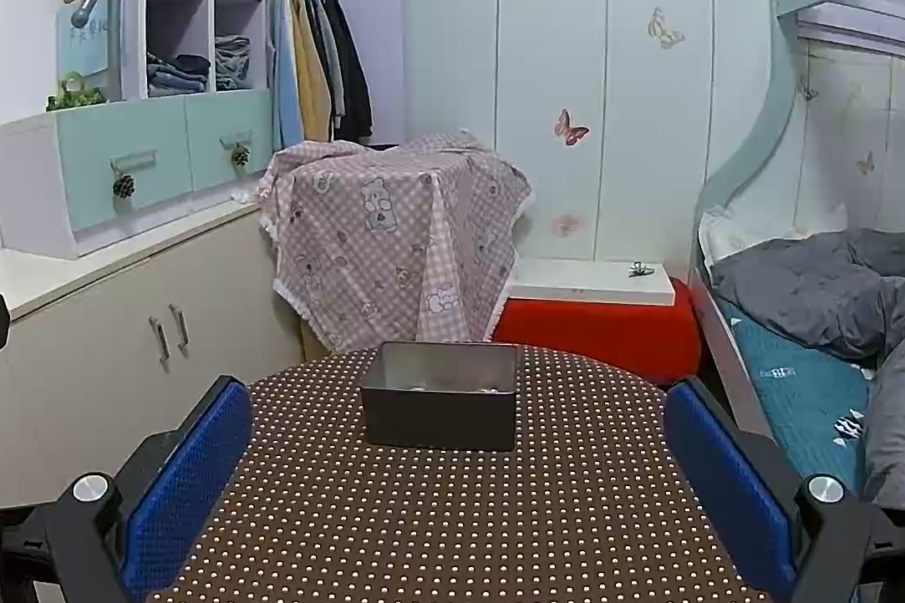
The dark metal box at (440,397) is roughly 14 centimeters across.
The distance separating the dark metal box at (440,397) and the red-and-white box at (591,311) is roughly 123 centimeters.
Ranking the dark metal box at (440,397) and the brown dotted cloth by depth, the farther comes out as the dark metal box.
For the cloth-covered stand versus the red-and-white box at (591,311), closer to the camera is the cloth-covered stand.
